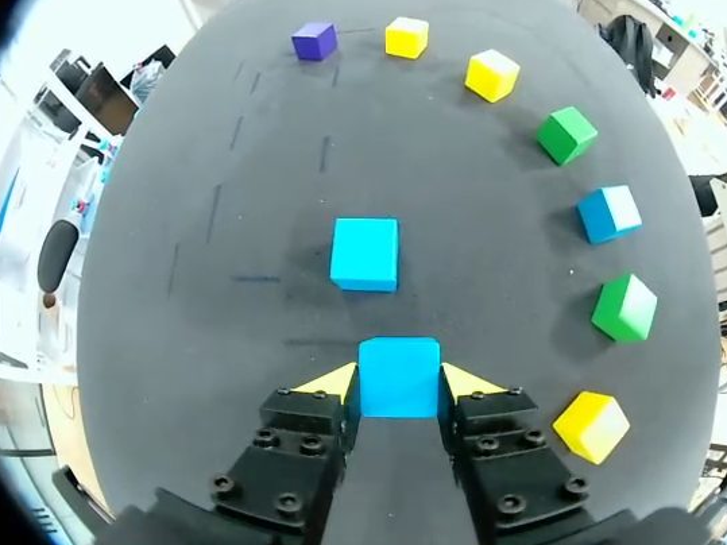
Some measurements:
[request] the depth at the point at (602, 296)?
[reply] The picture puts the point at (602, 296) at a depth of 13.2 cm.
[request] The blue cube @ (399, 378) to the point at (478, 26), how far?
[reply] The distance separating the blue cube @ (399, 378) and the point at (478, 26) is roughly 35.6 cm.
[request] What's the length of the vector from the point at (602, 296) to the point at (232, 462)?
[reply] A string stretched from the point at (602, 296) to the point at (232, 462) would measure 26.2 cm.
[request] Range to the blue cube @ (399, 378)?
[reply] The blue cube @ (399, 378) has a depth from the camera of 10.1 cm.
[request] Does the point at (232, 462) fall at a range of less than 6 cm from the camera? Return a boolean.
[reply] False
[request] Estimate how far from the lens the point at (525, 335) is.
[reply] The distance from the camera to the point at (525, 335) comes out to 13.9 cm.
[request] From this vantage point, how far off is the point at (478, 26)?
[reply] The z-distance from the camera to the point at (478, 26) is 21.2 cm.
[request] Can you estimate how far the point at (448, 301) is from the point at (246, 185)?
[reply] The vector from the point at (246, 185) to the point at (448, 301) has a length of 15.8 cm.
